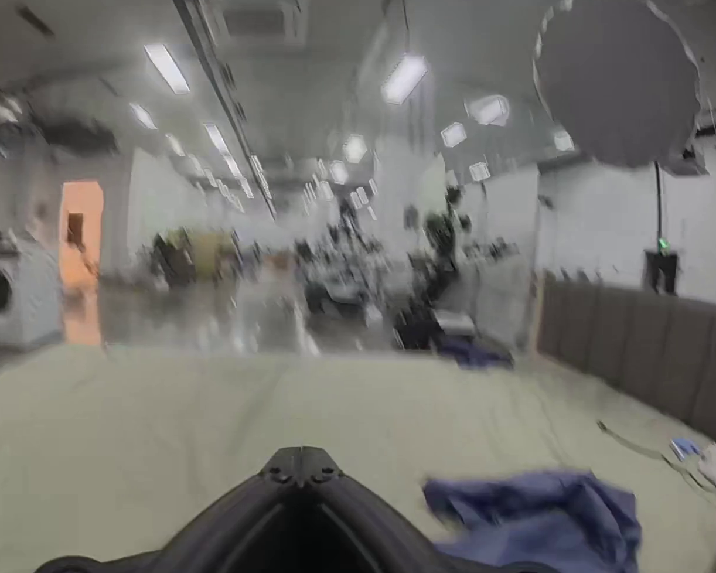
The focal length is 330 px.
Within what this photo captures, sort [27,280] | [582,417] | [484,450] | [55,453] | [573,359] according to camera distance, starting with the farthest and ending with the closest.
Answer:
[27,280], [573,359], [582,417], [484,450], [55,453]

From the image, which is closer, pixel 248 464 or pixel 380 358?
pixel 248 464

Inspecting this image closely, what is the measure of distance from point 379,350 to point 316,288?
1712 mm

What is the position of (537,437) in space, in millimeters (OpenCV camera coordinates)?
(417, 327, 639)

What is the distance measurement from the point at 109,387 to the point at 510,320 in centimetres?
333.8

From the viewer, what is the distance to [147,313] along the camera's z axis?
369.3 centimetres

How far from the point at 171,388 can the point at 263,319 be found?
3.395m

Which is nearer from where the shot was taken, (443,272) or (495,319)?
(443,272)

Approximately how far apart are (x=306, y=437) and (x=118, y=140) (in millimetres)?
8329

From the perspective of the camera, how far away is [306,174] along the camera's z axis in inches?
294.22

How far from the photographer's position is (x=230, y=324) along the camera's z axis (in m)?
3.535

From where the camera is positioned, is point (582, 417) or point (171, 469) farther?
point (582, 417)

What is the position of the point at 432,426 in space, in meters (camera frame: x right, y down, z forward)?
(0.173, 0.306, 0.692)

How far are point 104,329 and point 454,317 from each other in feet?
11.629

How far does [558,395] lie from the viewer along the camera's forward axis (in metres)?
0.892

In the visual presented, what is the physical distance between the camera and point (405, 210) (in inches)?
264.85

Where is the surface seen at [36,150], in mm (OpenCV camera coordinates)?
(-7055, -3333, 4659)

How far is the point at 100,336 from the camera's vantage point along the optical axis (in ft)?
8.256

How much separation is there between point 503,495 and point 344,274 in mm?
4498

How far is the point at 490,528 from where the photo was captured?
0.369m

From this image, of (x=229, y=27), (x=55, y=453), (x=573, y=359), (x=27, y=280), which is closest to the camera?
(x=55, y=453)

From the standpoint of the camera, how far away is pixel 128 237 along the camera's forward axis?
5.955m

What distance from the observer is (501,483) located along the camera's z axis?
1.301ft
